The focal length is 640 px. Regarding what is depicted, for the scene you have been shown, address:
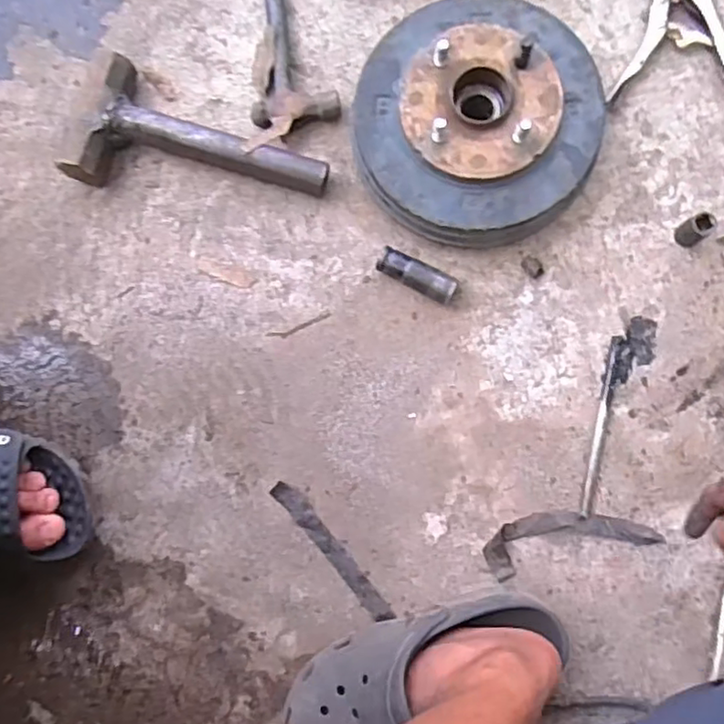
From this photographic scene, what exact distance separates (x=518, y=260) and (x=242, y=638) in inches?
17.56

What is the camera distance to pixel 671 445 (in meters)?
0.596

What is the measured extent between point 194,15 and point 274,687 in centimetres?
67.1

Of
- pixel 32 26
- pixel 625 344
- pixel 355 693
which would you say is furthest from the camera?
pixel 32 26

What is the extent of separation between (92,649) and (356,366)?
1.209 ft

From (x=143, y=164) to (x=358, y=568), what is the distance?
1.490 ft

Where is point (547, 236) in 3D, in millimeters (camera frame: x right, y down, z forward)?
(180, -122, 621)

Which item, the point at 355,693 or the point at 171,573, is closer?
the point at 355,693

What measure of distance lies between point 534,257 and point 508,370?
0.371 feet

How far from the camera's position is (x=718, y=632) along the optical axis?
22.25 inches

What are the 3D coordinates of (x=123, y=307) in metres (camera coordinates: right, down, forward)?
(-0.237, -0.054, 0.637)

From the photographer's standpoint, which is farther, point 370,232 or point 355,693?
point 370,232

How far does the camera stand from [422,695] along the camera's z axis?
50.2 cm

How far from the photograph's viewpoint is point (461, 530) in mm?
602

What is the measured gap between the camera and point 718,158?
2.022ft

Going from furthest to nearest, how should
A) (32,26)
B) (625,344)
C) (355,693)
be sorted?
(32,26) → (625,344) → (355,693)

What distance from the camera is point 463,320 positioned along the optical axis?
24.36 inches

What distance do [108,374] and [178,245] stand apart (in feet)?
0.477

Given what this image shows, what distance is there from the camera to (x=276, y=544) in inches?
24.02

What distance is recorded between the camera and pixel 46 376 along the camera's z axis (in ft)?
2.089

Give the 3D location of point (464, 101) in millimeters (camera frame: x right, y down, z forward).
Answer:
(93, -237, 581)

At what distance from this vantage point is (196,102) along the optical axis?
0.651 m
